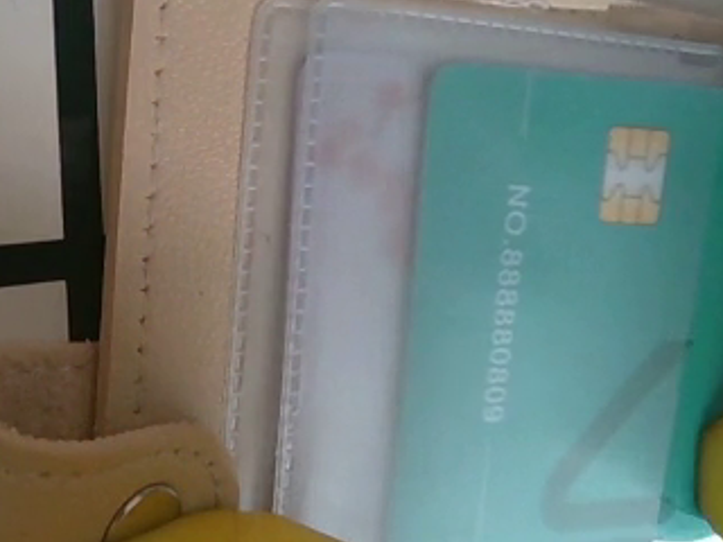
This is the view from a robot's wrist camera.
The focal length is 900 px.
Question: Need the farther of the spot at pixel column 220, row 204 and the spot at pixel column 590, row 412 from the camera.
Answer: The spot at pixel column 590, row 412, it's more distant.

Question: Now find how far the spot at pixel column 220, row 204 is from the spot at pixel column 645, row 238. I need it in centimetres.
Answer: Just about 5.1cm.

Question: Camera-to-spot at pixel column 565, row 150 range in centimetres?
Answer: Around 10.2cm.

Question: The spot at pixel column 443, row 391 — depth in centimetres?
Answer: Roughly 10.0cm.

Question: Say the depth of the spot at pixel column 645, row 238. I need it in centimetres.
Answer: Looks like 10.9cm.

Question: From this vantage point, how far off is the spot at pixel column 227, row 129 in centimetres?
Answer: 8.7cm.

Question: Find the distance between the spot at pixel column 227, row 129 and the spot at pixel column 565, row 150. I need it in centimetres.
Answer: 3.8cm

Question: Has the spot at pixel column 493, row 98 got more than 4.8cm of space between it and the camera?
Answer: yes

